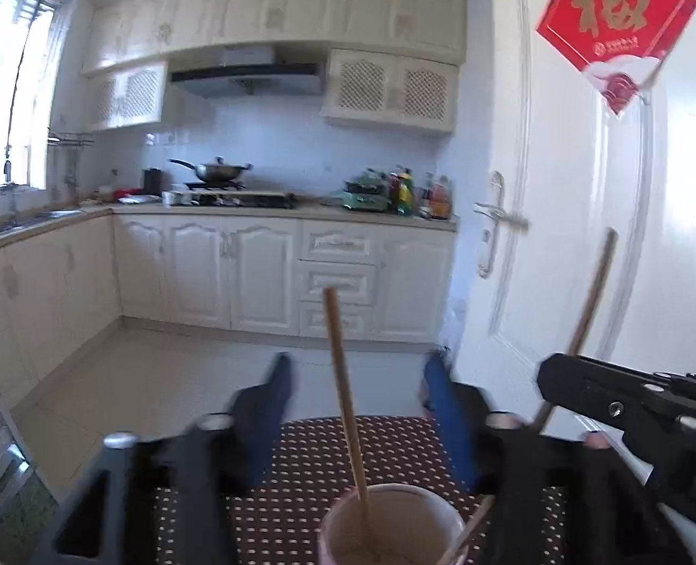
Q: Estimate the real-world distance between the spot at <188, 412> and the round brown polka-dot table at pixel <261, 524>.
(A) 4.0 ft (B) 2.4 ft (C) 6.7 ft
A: A
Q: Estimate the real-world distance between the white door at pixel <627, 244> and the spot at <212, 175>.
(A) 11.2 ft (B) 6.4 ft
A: B
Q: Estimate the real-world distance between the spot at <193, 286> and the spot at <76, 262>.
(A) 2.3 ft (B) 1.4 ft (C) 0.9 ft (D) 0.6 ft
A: A
